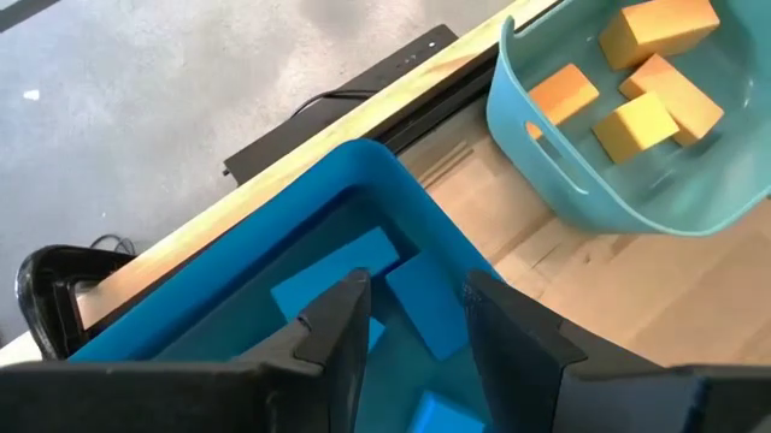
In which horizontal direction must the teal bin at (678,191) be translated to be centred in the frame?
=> left
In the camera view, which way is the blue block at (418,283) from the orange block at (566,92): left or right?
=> left
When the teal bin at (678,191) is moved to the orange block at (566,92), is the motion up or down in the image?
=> up
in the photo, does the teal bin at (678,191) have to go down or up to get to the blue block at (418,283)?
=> down
